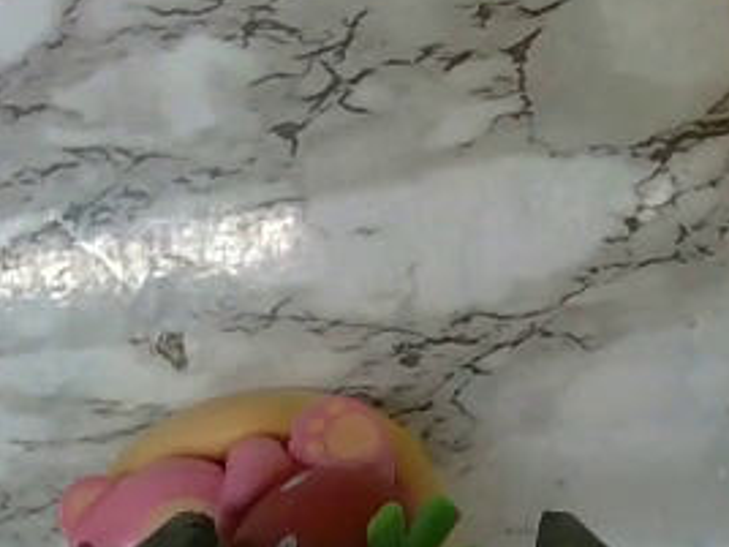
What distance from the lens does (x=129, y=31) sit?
7.57 inches

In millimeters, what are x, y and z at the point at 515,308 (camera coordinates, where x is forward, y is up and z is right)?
(186, -6, 26)

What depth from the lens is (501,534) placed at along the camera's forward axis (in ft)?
0.608

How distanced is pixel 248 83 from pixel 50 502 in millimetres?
82

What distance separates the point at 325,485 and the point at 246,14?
0.281 feet

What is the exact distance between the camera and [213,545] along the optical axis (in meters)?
0.141

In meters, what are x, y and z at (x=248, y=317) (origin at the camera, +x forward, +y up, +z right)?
(0.190, -0.008, -0.020)

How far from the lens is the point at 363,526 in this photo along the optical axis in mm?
146

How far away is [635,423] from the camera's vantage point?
184 millimetres

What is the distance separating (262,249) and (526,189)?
0.047m

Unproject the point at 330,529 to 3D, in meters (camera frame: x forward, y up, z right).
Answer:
(0.145, -0.035, -0.005)

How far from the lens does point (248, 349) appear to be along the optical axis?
7.47 inches

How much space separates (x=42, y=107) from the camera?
193 millimetres

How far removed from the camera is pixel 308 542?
0.471 ft

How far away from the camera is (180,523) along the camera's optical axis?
0.456 ft

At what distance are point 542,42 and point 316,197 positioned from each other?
4.7 cm

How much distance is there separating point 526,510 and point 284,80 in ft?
0.282

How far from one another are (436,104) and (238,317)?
50 millimetres
